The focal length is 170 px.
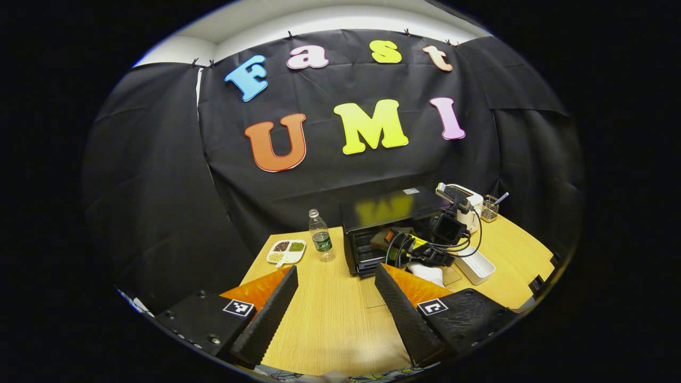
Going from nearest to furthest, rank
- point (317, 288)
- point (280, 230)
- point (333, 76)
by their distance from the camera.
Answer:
point (317, 288) < point (333, 76) < point (280, 230)

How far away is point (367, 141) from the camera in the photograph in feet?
2.343

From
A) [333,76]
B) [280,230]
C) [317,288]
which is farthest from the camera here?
[280,230]

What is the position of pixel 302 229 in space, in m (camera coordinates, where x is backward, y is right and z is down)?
(-0.813, -0.176, 0.190)

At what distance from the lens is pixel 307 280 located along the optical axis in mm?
441

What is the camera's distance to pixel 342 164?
73.5 centimetres

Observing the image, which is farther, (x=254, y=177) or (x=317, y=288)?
(x=254, y=177)

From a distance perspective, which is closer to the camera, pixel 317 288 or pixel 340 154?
pixel 317 288

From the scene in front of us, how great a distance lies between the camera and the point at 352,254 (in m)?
0.406

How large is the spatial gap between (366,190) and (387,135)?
11.97 inches

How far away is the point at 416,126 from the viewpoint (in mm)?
693

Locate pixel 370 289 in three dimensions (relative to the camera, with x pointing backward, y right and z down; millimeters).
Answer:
(-374, 84, 278)

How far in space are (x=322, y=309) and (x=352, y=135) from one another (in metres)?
0.730

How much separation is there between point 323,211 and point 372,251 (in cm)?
37.5

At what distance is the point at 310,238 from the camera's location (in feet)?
2.181

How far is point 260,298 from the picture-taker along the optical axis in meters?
0.081

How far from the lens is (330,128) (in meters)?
0.686

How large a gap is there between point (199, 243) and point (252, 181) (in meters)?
0.426

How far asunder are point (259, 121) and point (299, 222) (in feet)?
1.883

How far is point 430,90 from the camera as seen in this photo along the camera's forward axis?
2.059 ft

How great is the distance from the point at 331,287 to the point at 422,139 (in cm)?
78.8

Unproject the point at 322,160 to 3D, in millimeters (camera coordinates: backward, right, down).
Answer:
(-726, -69, -173)

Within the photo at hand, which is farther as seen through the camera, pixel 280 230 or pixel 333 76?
pixel 280 230
